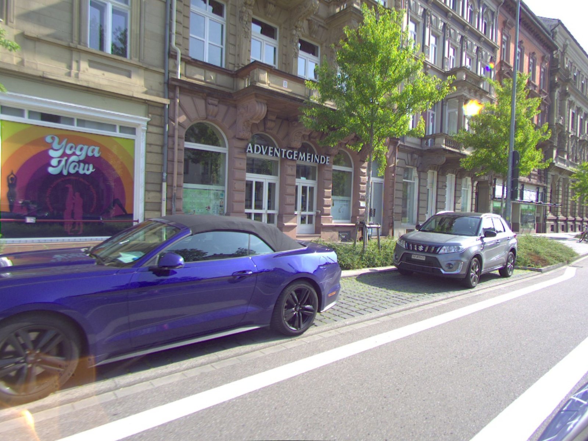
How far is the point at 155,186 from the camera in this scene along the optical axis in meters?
10.9

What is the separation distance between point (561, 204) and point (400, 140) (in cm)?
2789

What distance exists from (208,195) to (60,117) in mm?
4716

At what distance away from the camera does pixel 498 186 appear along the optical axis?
88.6ft

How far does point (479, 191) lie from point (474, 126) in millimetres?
10397

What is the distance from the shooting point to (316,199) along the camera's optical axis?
15.7 meters

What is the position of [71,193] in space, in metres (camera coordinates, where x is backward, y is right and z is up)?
(-9.75, -5.99, 0.71)

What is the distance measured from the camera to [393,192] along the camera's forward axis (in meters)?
18.7

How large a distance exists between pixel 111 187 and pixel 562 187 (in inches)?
1639

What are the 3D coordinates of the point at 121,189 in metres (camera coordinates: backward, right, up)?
(-10.58, -5.03, 0.89)

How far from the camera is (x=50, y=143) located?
9390 mm

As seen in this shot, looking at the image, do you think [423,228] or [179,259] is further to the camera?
[423,228]

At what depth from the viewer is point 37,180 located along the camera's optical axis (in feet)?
30.4

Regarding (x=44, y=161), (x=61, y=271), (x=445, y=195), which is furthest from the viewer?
(x=445, y=195)

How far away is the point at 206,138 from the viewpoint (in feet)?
60.3

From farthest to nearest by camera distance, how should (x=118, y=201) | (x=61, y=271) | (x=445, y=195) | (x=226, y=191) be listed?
(x=445, y=195) → (x=226, y=191) → (x=118, y=201) → (x=61, y=271)

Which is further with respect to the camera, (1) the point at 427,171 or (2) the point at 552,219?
(2) the point at 552,219

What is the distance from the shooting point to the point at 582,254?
15.4m

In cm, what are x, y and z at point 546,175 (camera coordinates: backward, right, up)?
(-3392, 2328, 403)

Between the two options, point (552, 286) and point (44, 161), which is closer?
point (552, 286)

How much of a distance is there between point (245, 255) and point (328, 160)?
1197cm

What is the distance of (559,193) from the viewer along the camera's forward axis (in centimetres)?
3667

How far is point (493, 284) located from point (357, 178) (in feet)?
30.8
